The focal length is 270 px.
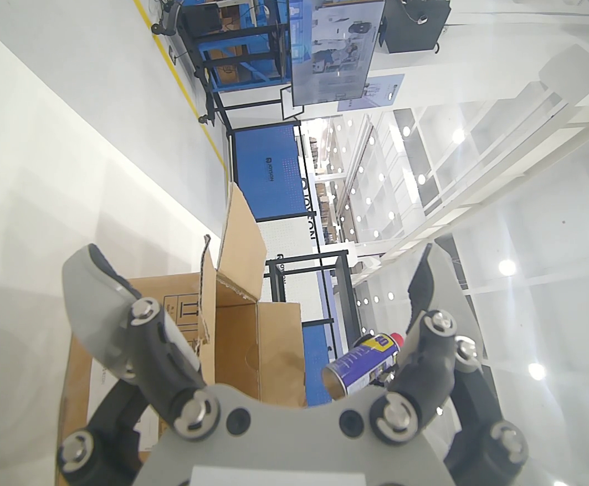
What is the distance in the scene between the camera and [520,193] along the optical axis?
4285 millimetres

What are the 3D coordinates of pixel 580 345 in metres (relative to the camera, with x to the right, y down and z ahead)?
(4.220, 1.518, 3.596)

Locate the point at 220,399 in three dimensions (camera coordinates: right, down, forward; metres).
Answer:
(-0.018, 0.038, 0.064)

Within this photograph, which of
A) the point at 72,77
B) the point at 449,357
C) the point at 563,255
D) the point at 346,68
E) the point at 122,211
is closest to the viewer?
the point at 449,357

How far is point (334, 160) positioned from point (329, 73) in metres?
3.168

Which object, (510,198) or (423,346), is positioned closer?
(423,346)

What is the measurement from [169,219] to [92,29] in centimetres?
145.8

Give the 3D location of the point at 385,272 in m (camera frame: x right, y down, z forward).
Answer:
(2.148, 0.694, 6.278)

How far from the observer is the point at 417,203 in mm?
5374

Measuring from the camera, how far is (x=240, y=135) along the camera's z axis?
12.938 feet

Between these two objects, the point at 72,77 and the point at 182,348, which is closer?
the point at 182,348

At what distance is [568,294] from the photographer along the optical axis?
12.462ft

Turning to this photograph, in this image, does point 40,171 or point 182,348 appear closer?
point 182,348

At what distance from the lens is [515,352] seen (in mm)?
4187

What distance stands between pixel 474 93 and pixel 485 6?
0.985 metres

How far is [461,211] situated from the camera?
4.812 m

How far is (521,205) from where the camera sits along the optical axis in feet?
14.019

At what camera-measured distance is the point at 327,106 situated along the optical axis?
3.411 m

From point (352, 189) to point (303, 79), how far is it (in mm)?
3669

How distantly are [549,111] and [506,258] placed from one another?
7.465 feet

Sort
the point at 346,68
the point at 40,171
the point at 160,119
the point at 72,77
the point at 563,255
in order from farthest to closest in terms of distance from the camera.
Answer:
1. the point at 563,255
2. the point at 346,68
3. the point at 160,119
4. the point at 72,77
5. the point at 40,171

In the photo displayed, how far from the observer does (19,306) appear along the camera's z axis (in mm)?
218

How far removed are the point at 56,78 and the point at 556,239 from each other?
19.498ft
